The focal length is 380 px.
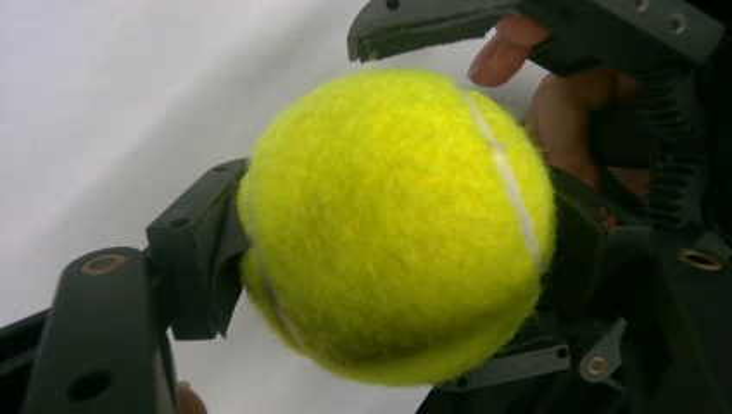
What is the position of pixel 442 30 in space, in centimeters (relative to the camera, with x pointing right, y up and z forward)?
(2.0, 4.6, 9.7)

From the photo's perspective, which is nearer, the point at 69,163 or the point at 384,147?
the point at 384,147

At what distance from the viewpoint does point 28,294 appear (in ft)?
0.434

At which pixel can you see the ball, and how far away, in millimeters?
(397, 228), 52 millimeters

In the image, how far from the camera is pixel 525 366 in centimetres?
10.2

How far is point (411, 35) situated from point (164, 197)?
11.0cm

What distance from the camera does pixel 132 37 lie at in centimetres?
13.8

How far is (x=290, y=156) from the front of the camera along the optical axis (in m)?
0.057

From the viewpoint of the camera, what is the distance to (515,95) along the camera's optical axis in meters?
0.200

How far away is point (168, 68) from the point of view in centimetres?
14.3

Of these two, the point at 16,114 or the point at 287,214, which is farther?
the point at 16,114

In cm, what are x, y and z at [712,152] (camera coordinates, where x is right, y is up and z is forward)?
(8.9, 1.4, 9.6)

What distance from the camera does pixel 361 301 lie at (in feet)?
0.178

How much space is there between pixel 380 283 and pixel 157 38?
5.56 inches

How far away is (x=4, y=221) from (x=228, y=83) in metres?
0.091

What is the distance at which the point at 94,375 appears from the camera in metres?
0.044

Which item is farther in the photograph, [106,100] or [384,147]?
[106,100]

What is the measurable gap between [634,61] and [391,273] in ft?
0.306
